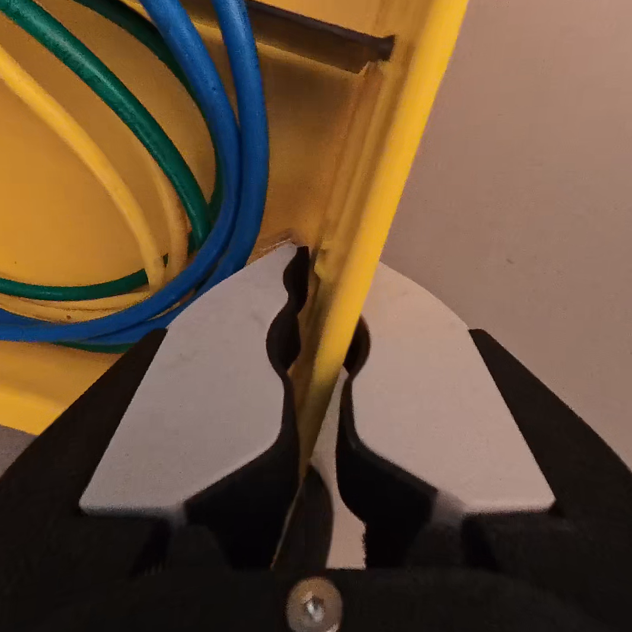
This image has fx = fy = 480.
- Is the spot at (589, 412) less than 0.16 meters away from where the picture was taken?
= No
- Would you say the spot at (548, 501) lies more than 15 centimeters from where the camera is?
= No
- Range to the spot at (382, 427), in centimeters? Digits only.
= 7.7
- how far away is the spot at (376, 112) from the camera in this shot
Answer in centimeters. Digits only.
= 10.3
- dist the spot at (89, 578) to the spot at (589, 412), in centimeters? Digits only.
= 20.2
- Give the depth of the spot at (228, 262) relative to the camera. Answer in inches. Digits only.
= 5.2
